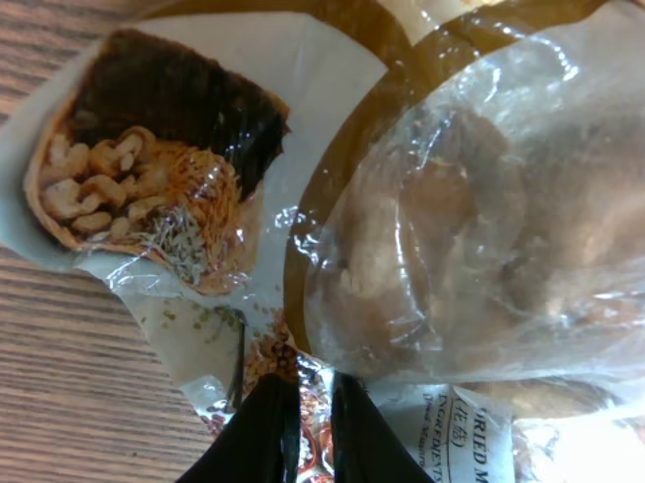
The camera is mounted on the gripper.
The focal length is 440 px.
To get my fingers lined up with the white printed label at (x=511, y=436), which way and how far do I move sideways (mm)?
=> Right: 46 mm
